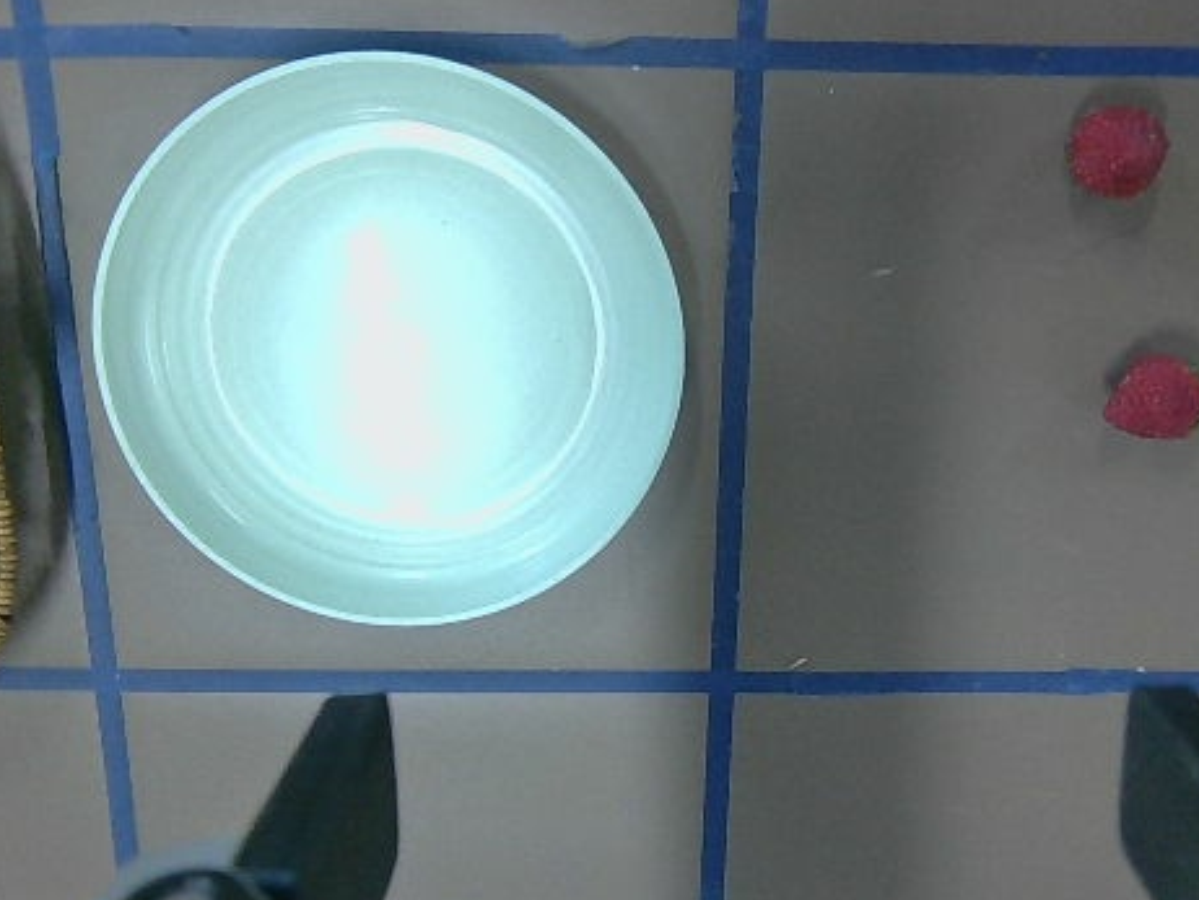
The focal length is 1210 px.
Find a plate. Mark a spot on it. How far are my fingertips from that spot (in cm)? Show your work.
Where the fingertips would meet: pixel (757, 715), depth ≈ 15.9 cm
Plate: pixel (393, 320), depth ≈ 42.1 cm
Forward = object depth − fingertip depth = 42.1 − 15.9 = 26.2 cm
Right of the fingertips ≈ -10.7 cm
Down from the fingertips ≈ -7.4 cm
Straight-line distance = √(forward² + right² + down²) = √(26.2² + (-10.7)² + (-7.4)²) = 29.3 cm
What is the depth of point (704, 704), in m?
0.476
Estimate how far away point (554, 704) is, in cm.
47.4
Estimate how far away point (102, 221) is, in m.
0.414
